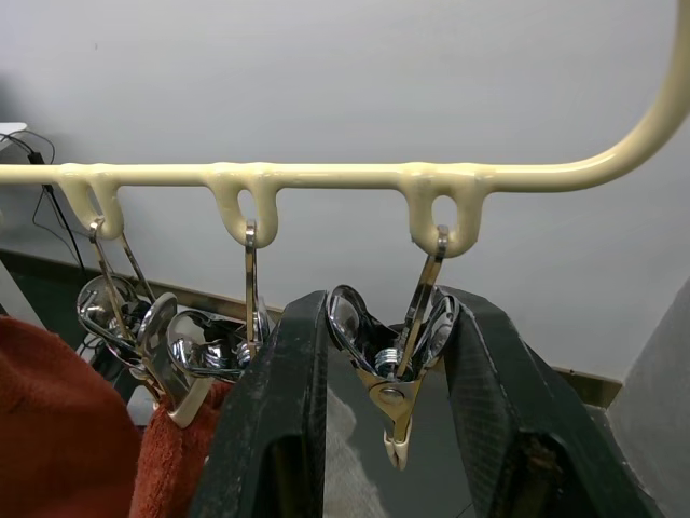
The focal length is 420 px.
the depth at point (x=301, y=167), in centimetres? about 9.7 cm
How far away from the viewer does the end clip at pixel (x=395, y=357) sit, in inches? about 3.9 in
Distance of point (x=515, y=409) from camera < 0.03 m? no
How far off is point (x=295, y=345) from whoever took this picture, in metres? about 0.074 m
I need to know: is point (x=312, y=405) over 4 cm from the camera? yes
